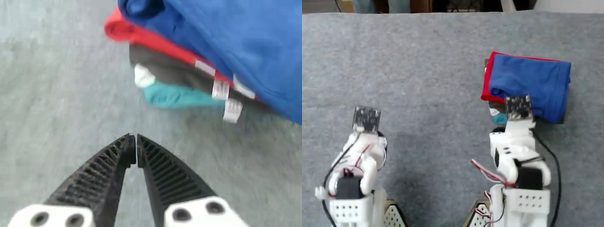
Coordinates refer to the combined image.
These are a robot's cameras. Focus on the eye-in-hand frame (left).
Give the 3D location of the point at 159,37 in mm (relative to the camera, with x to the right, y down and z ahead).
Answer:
(8, -52, 150)

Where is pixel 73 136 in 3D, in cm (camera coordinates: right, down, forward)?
(-6.9, 2.3, 19.7)

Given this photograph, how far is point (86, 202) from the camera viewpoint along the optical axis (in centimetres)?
8.1

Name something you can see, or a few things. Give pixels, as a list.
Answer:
- blue shirt [226, 47]

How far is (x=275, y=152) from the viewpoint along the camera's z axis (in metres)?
0.20

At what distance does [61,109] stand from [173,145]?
11.1 cm

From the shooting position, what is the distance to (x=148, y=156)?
11.0 cm

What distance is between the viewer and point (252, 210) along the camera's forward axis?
189 mm

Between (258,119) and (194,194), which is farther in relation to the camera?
(258,119)

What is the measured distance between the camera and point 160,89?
0.19 m

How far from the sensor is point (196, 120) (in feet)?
0.68

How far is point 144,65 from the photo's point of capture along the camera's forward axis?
16.8cm

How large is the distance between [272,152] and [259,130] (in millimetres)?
23

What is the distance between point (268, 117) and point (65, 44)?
214 mm

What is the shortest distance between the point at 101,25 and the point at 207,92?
0.440ft

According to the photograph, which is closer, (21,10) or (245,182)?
(245,182)

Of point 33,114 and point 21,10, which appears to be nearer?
point 33,114

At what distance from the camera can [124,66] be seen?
0.21m
